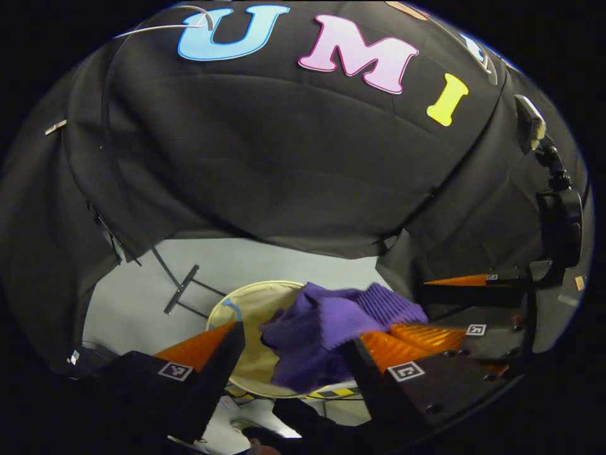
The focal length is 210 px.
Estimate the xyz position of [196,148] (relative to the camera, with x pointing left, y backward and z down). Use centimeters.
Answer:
(34.0, -53.7, -29.2)

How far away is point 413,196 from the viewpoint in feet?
2.531

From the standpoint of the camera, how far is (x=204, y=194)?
2.225 feet

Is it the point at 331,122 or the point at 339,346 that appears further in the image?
the point at 331,122

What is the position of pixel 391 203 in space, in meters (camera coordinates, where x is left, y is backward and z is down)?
(-0.377, -0.794, -0.117)

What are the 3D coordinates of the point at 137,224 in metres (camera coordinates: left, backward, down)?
(0.791, -0.733, -0.020)

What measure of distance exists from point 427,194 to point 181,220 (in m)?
1.097

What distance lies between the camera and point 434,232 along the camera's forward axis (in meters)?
0.793

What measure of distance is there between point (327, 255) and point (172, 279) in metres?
0.738

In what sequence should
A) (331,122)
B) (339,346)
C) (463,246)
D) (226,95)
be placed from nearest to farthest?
(339,346)
(226,95)
(331,122)
(463,246)

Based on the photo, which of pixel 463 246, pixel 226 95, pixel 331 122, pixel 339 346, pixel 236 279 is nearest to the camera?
pixel 339 346

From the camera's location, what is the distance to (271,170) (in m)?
0.640

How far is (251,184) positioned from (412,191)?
2.114 ft

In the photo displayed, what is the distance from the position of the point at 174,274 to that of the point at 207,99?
2.819 feet

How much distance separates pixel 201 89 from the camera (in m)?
0.389

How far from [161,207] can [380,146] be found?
0.900 meters

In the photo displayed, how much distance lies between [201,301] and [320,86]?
103.7cm

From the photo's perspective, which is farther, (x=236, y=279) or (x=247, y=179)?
(x=236, y=279)

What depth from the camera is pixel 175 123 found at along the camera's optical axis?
455mm

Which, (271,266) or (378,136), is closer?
(378,136)

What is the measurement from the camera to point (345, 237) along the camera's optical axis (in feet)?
3.045

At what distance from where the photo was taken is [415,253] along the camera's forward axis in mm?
913

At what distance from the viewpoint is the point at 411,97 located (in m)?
0.463
